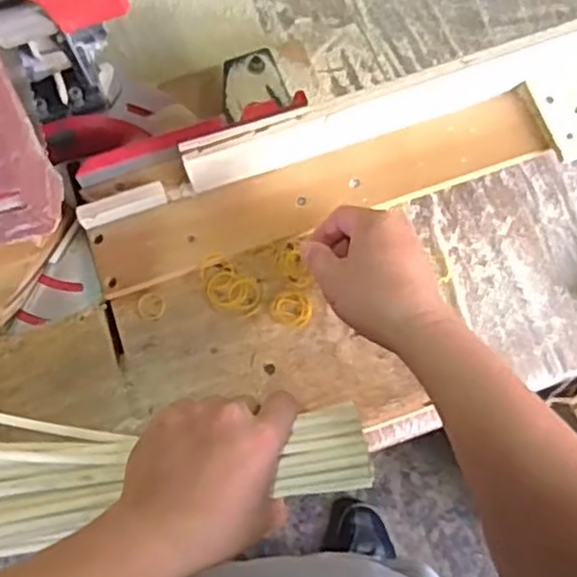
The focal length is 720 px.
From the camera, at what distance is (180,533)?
397 millimetres

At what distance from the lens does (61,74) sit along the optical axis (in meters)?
0.625

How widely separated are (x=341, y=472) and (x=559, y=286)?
34.8 centimetres

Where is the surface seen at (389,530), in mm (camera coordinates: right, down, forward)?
(188, 454, 1364)

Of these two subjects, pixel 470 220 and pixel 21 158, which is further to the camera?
pixel 470 220

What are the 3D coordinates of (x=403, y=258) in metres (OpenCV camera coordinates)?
(0.075, -0.020, 0.472)

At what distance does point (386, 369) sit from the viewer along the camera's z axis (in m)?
0.560

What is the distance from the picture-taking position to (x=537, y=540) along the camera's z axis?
15.66 inches

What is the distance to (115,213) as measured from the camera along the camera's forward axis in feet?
1.886

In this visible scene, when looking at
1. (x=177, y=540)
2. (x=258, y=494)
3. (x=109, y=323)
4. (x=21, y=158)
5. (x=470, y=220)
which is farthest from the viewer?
(x=470, y=220)

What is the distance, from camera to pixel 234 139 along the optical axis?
54.2 centimetres

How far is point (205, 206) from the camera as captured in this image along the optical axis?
1.930 feet

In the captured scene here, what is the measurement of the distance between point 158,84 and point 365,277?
39.1 cm

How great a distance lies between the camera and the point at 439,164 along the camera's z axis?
600 millimetres

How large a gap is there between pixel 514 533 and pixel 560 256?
0.372 meters

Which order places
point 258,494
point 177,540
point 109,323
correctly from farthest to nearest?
point 109,323 > point 258,494 > point 177,540

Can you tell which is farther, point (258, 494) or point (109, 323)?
point (109, 323)

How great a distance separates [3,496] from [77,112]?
34.6cm

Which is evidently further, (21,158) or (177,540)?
(177,540)

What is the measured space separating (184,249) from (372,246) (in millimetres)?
172

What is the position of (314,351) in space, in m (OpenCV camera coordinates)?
(0.020, 0.049, 0.564)

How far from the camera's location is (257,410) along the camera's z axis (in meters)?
0.472

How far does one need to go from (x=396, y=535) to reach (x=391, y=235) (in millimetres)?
1018
